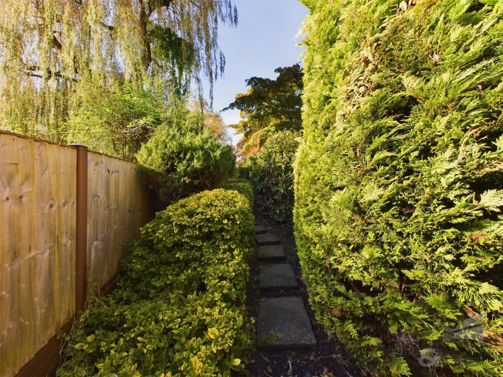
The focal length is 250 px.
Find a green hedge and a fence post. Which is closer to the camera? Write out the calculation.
Green hedge: at (184, 159), depth ≈ 433.9 cm
Fence post: at (82, 228), depth ≈ 252.1 cm
Comparison: 252.1 < 433.9
Closer: fence post
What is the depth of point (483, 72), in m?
1.698
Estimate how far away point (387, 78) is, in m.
2.099
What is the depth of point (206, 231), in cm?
315.7
